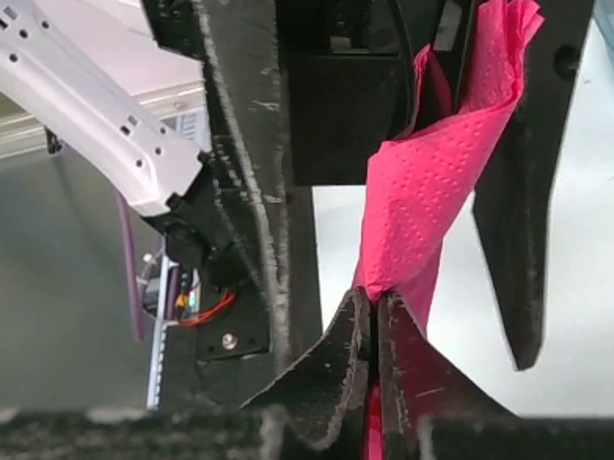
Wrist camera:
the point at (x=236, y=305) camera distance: 611 mm
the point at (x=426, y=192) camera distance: 127 mm
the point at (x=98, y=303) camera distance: 675 mm
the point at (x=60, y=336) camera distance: 664 mm
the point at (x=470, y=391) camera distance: 84 mm
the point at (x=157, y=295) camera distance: 660 mm
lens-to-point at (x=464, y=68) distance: 128 mm
